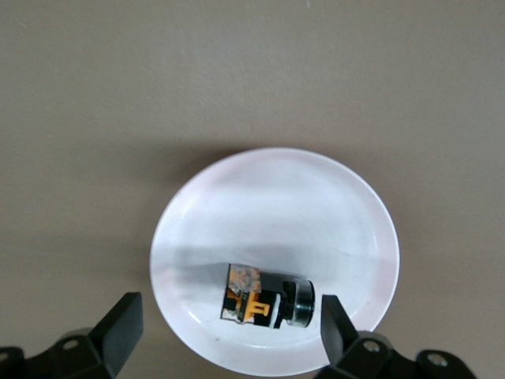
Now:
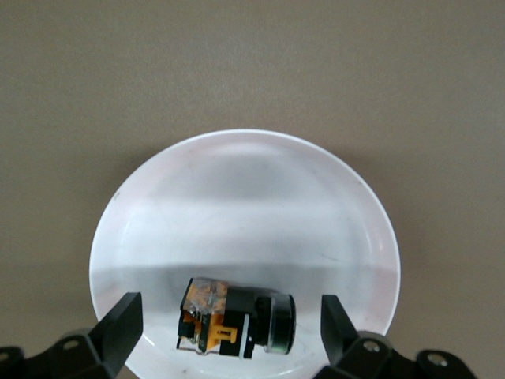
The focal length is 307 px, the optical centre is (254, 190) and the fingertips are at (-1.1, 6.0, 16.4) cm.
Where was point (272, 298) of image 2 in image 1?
[296, 283]
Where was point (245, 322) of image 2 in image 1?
[276, 300]
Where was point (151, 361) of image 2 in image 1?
[192, 329]
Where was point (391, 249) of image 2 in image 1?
[393, 244]
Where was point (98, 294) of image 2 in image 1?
[156, 271]
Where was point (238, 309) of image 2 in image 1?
[271, 290]
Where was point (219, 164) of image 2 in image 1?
[259, 173]
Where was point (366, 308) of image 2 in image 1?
[369, 292]
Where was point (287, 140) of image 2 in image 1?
[316, 159]
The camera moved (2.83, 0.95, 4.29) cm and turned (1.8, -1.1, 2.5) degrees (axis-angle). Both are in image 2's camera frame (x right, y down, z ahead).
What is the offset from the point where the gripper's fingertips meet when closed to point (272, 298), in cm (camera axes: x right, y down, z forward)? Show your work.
Match in image 1: (296, 283)
Lens distortion: small
Without the rotation = (296, 283) rotated by (-1.8, 1.1, -2.5) degrees = (307, 292)
Shift in x = 307 − 272 = 35 px
Pixels from centre = 307 − 254 = 53 px
Depth = (focal length × move right − pixels from centre × move ahead) ÷ shift = (307 × 2.83 − 53 × 4.29) ÷ 35 = (868.81 − 227.37) ÷ 35 = 641.44 ÷ 35 = 18.3 cm
Right of the camera = (x − centre x) × depth ÷ focal length = (272 − 254) × 18.3 ÷ 307 = 1.1 cm
Down from the camera = (y − centre y) × depth ÷ focal length = (298 − 190) × 18.3 ÷ 307 = 6.4 cm
Offset = (right, down, depth) − fingertips = (1.1, 6.4, 18.3) − (-1.1, 6.0, 16.4) = (2.2, 0.4, 1.9) cm
Between the fingers? no
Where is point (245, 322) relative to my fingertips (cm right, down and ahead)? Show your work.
Match in image 1: (276, 300)
Lens distortion: small
Without the rotation = (276, 300) rotated by (-1.8, 1.1, -2.5) degrees = (287, 310)
Shift in x = 287 − 245 = 42 px
Pixels from centre = 287 − 254 = 33 px
Depth = (focal length × move right − pixels from centre × move ahead) ÷ shift = (307 × 2.83 − 33 × 4.29) ÷ 42 = (868.81 − 141.57) ÷ 42 = 727.24 ÷ 42 = 17.3 cm
Right of the camera = (x − centre x) × depth ÷ focal length = (245 − 254) × 17.3 ÷ 307 = -0.5 cm
Down from the camera = (y − centre y) × depth ÷ focal length = (322 − 190) × 17.3 ÷ 307 = 7.4 cm
Offset = (right, down, depth) − fingertips = (-0.5, 7.4, 17.3) − (-1.1, 6.0, 16.4) = (0.6, 1.4, 0.9) cm
Between the fingers? maybe
